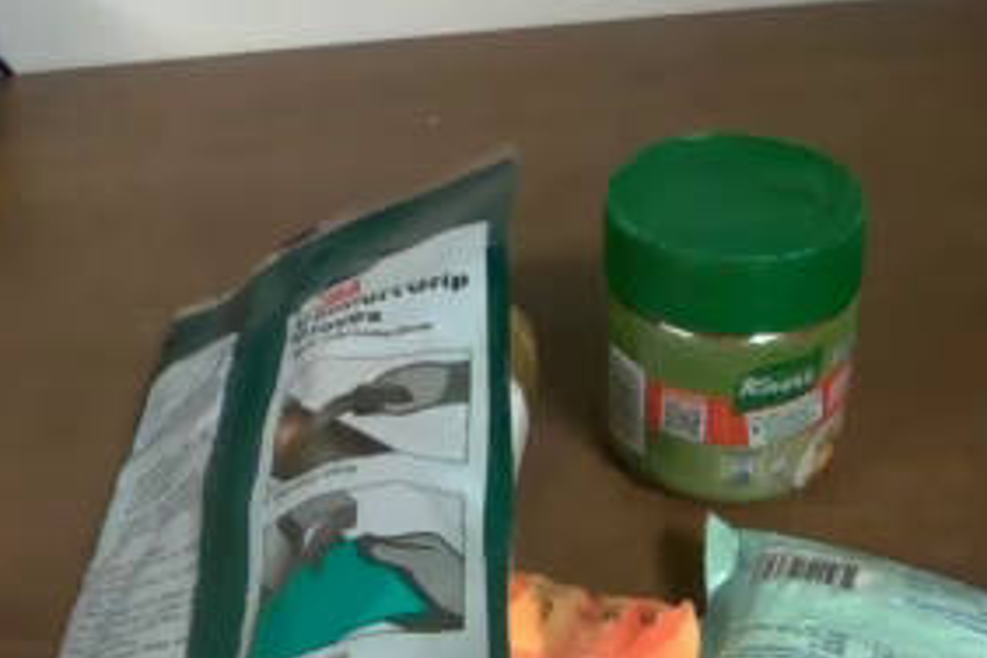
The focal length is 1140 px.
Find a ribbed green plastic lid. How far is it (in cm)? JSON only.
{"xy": [733, 208], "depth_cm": 28.7}
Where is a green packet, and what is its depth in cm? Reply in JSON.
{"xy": [852, 645], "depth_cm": 23.1}
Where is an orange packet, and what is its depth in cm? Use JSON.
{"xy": [603, 649], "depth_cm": 24.3}
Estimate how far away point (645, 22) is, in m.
0.607
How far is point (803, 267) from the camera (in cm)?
27.1
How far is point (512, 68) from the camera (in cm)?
57.8
